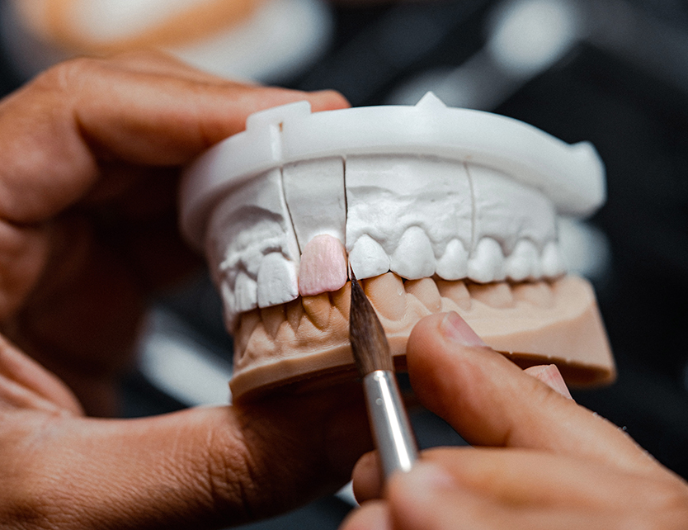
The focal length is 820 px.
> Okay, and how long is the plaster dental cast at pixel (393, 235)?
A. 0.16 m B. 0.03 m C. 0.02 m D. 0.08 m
D
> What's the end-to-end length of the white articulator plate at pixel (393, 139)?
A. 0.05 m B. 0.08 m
B
